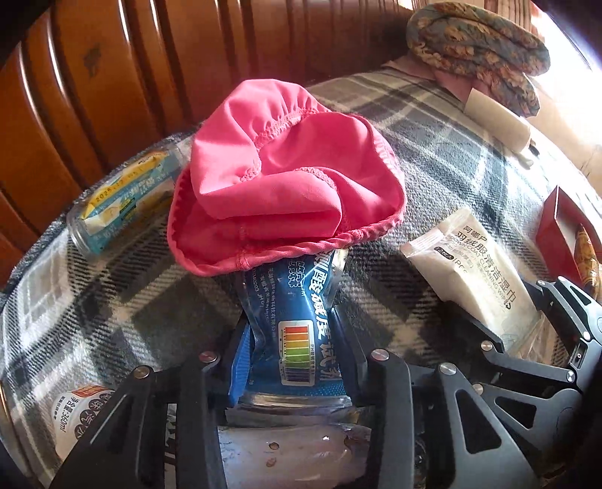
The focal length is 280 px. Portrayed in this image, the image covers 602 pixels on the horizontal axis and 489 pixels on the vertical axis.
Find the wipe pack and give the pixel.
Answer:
[470,271]

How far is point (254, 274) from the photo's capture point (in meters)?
0.106

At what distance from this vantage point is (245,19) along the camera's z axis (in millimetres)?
228

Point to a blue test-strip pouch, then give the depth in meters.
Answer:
(297, 320), 0.100 meters

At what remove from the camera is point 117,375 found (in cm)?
14.3

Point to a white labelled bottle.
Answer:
(75,414)

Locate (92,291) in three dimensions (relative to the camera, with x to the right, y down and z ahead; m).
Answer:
(-0.173, 0.032, 0.174)

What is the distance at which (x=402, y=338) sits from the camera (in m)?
0.161

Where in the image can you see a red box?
(557, 230)

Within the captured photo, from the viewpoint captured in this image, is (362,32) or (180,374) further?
(362,32)

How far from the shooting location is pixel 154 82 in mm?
211

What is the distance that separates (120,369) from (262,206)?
0.154 meters

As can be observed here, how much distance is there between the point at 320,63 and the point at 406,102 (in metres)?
0.158

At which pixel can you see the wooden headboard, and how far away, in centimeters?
(113, 75), 17.2 centimeters

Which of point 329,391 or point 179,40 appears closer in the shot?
point 329,391

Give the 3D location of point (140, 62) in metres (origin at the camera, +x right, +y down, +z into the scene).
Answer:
(-0.161, -0.187, 0.185)

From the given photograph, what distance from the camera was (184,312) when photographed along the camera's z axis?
0.559 feet

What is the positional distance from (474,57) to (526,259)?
51.2 cm

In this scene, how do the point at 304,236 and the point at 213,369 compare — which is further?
the point at 304,236

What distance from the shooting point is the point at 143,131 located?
0.785 feet

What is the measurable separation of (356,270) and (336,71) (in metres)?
0.371

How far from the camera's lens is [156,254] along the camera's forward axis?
193 millimetres

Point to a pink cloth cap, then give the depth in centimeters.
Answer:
(286, 196), 10.0 centimeters
